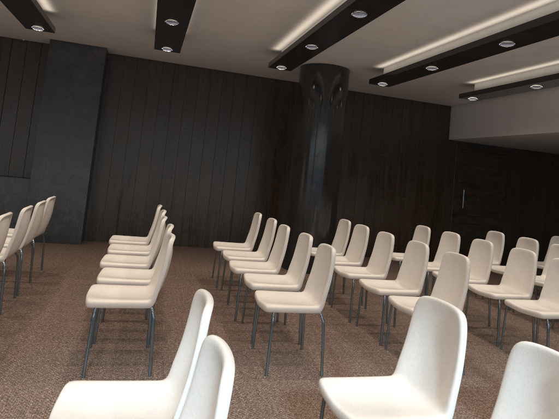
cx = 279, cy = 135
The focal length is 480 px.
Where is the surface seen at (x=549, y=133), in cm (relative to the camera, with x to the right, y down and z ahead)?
(418, -4, 740)

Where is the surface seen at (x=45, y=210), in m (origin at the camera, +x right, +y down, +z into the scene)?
(-2.59, 0.83, 5.30)

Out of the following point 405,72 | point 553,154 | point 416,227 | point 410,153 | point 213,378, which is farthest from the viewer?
point 553,154

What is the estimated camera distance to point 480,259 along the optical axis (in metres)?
5.54

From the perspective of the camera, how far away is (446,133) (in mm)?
9793

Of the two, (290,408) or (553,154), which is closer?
(290,408)

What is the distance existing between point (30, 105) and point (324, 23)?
5.43 metres

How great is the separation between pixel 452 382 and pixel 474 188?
8589 millimetres

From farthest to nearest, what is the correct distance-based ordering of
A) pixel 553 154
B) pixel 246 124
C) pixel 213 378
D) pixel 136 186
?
pixel 553 154
pixel 246 124
pixel 136 186
pixel 213 378

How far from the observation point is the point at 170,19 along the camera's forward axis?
199 inches

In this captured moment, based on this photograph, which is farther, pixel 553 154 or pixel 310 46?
pixel 553 154

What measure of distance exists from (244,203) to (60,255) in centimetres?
316

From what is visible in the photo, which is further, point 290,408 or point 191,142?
point 191,142

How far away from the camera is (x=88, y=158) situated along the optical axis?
757cm

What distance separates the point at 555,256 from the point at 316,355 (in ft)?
12.6

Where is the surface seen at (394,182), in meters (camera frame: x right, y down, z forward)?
(2.27, 0.92, 9.42)

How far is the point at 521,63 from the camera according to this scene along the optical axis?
6204 millimetres

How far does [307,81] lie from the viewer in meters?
7.37

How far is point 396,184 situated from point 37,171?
6372 millimetres

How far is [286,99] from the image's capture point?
8.91 meters

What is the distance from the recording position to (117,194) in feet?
26.4

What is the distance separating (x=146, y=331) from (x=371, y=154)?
619 centimetres

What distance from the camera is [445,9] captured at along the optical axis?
4.60 meters
